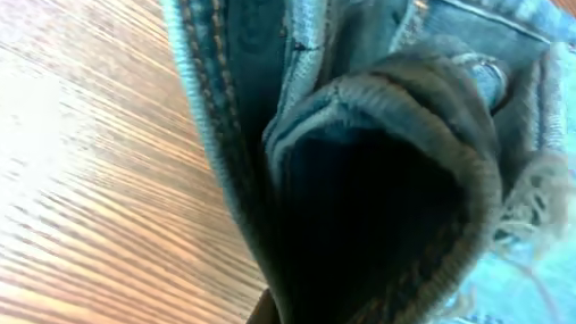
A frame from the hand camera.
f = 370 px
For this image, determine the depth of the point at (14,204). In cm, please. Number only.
18.1
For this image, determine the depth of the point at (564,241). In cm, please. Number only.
28.4
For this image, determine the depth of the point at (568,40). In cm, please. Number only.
20.4
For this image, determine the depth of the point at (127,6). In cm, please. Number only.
15.6
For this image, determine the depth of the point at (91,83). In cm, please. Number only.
16.5
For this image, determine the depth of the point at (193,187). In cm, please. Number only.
19.5
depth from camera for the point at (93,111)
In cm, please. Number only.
17.0
